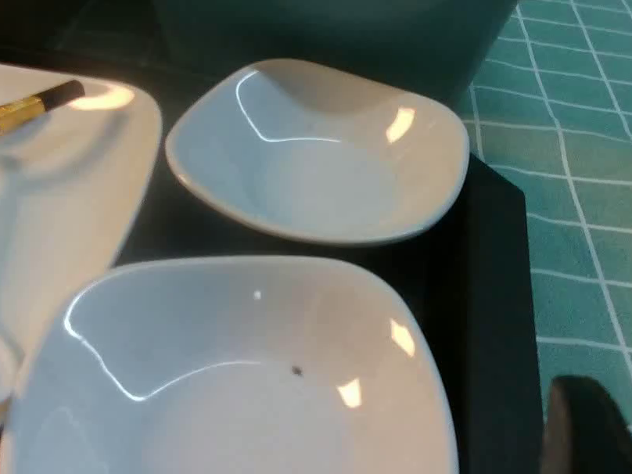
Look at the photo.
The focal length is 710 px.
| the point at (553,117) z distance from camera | 41.4 centimeters |
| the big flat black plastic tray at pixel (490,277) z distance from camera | 26.3 centimeters |
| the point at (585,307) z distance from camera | 29.9 centimeters |
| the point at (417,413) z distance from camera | 22.1 centimeters |
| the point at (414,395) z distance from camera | 22.5 centimeters |
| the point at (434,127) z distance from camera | 33.6 centimeters |
